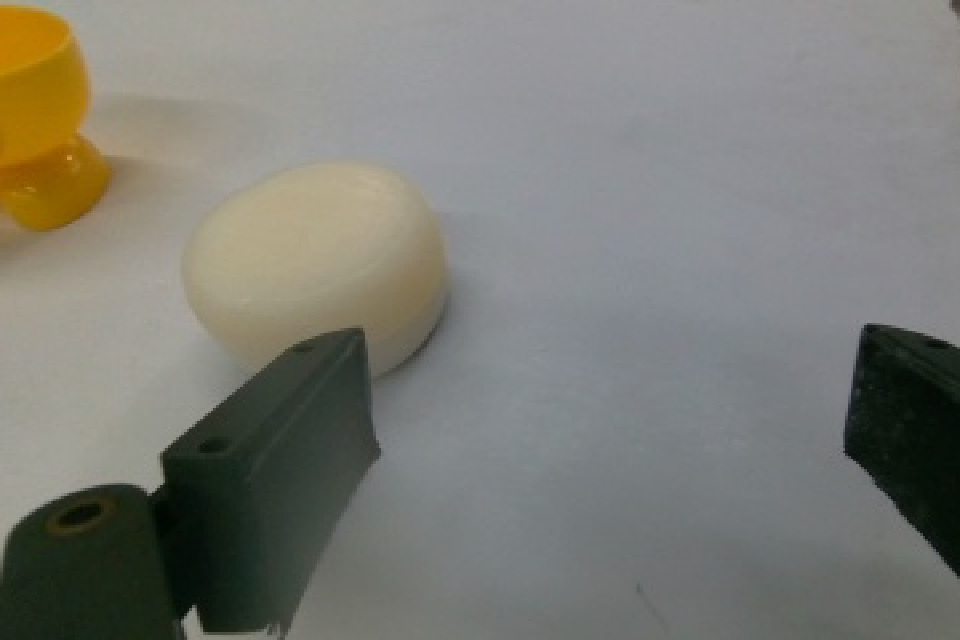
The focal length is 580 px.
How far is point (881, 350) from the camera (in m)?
0.09
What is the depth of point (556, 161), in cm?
22.5
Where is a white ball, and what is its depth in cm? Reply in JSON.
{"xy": [313, 260], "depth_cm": 14.2}
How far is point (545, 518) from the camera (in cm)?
13.3
